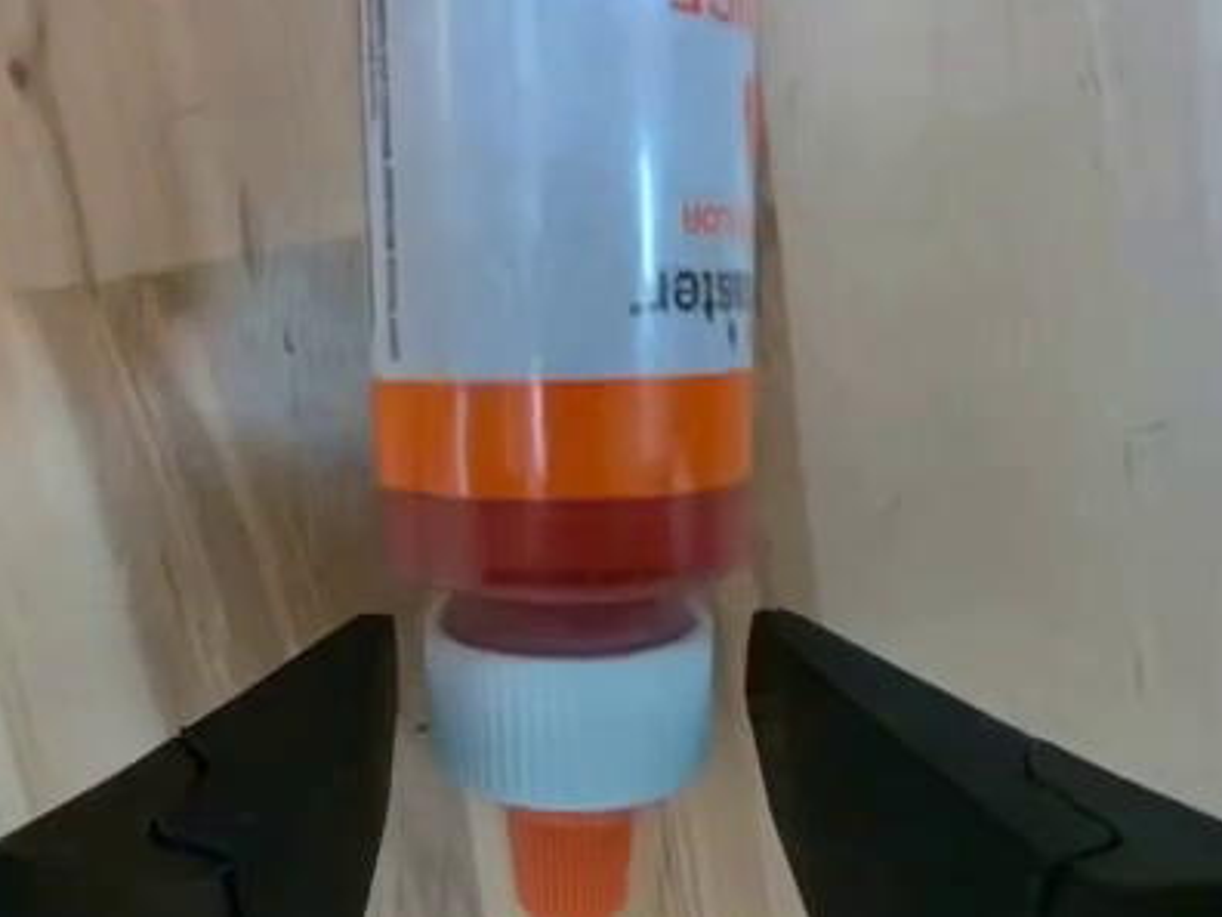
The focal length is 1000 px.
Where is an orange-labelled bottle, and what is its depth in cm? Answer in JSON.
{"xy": [560, 50], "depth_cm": 8.1}
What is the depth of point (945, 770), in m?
0.069
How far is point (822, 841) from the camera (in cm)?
8.7
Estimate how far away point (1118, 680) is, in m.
0.113
